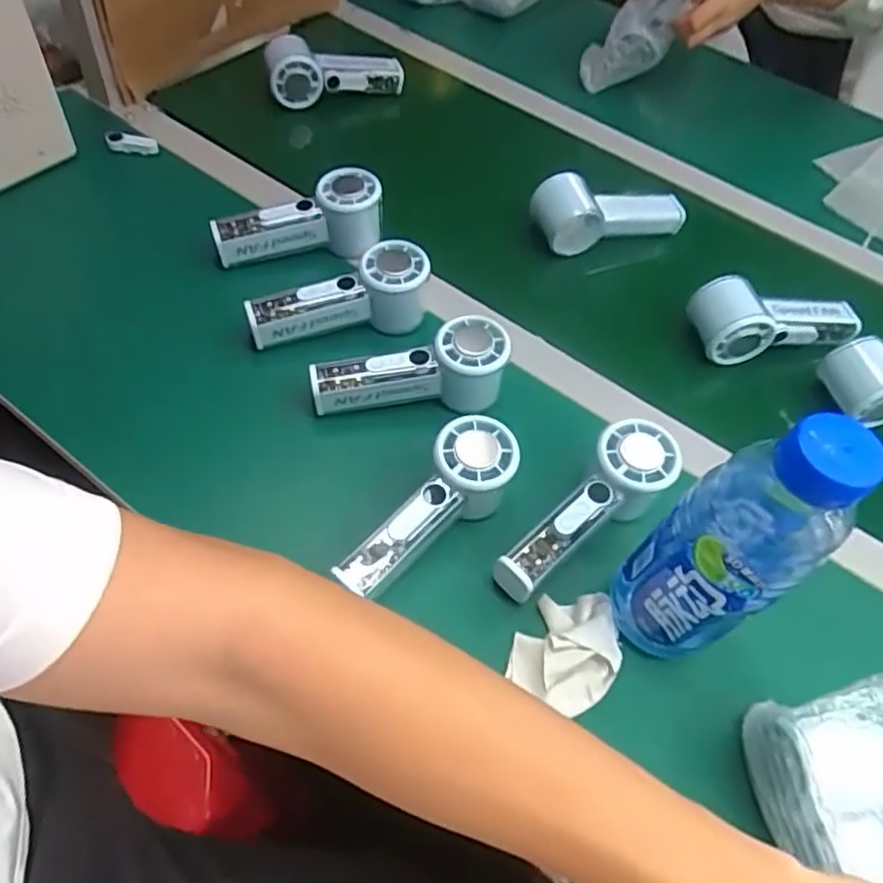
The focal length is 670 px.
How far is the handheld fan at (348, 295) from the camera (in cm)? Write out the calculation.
Opposite edges: (244, 302), (427, 282)
Physical size ≈ 15.5 cm
Size in pixels = √((427 − 244)² + (302 − 282)²) = 184 px
Depth = focal length × physical size ÷ size in pixels = 670 × 15.5 ÷ 184 = 56.4 cm
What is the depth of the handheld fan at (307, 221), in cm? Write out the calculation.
Opposite edges: (209, 223), (382, 211)
Physical size ≈ 15.9 cm
Size in pixels = √((382 − 209)² + (223 − 211)²) = 173 px
Depth = focal length × physical size ÷ size in pixels = 670 × 15.9 ÷ 173 = 61.6 cm
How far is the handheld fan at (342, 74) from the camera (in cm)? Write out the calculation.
Opposite edges: (268, 81), (399, 61)
Physical size ≈ 15.1 cm
Size in pixels = √((399 − 268)² + (81 − 61)²) = 133 px
Depth = focal length × physical size ÷ size in pixels = 670 × 15.1 ÷ 133 = 76.1 cm
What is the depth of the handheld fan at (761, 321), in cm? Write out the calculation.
Opposite edges: (696, 333), (849, 304)
Physical size ≈ 13.9 cm
Size in pixels = √((849 − 696)² + (333 − 304)²) = 156 px
Depth = focal length × physical size ÷ size in pixels = 670 × 13.9 ÷ 156 = 59.7 cm
